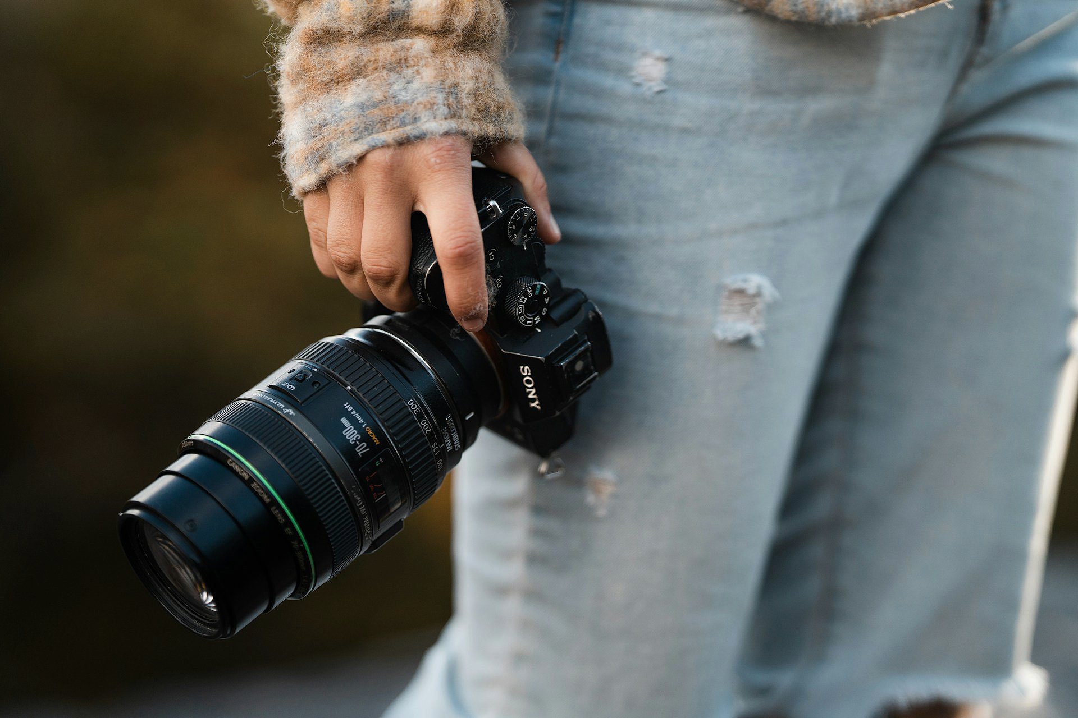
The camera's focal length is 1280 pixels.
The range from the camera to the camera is 54.8 centimeters.
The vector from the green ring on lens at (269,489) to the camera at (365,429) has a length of 5.0 centimeters.
